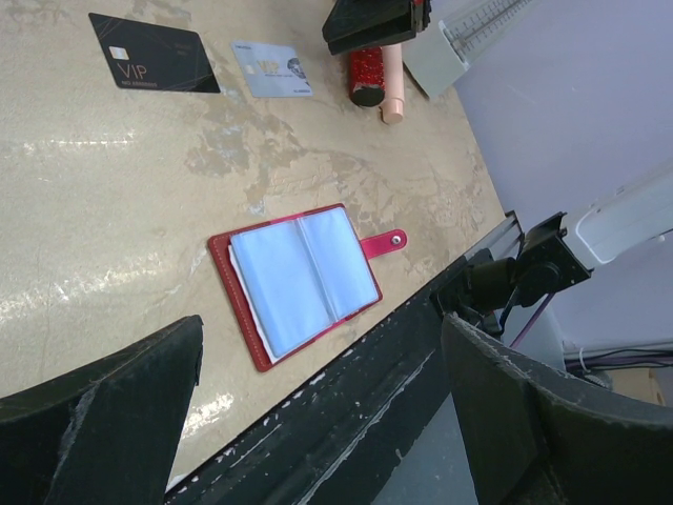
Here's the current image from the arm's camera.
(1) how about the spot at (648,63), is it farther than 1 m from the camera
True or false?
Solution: false
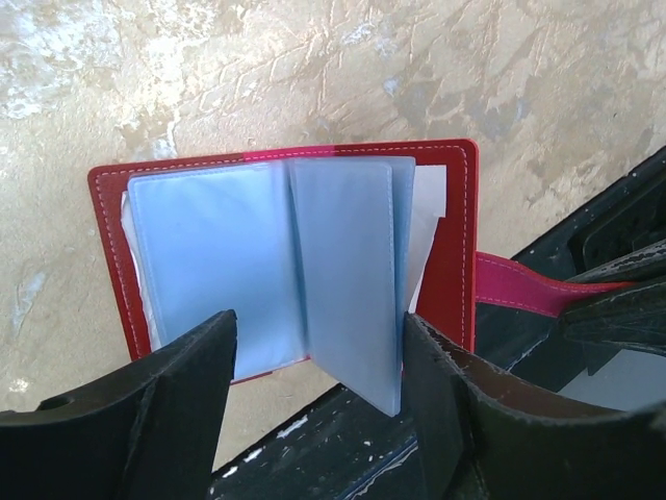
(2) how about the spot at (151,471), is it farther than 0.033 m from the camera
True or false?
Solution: true
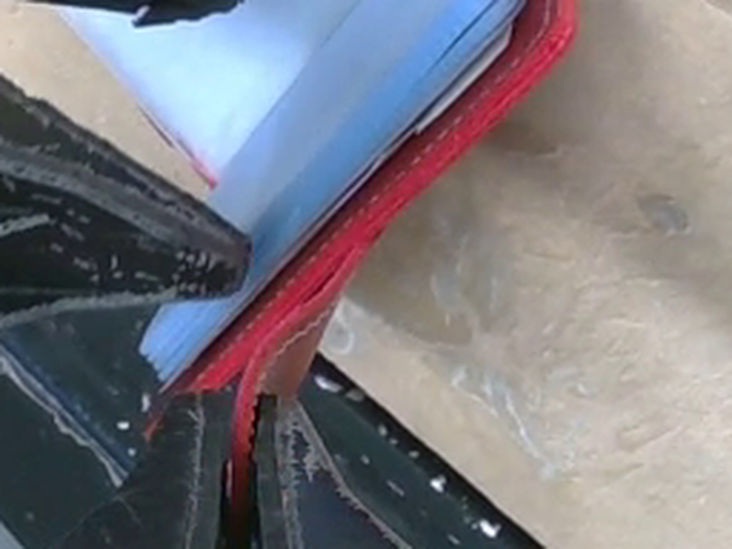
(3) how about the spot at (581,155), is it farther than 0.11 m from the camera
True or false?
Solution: true
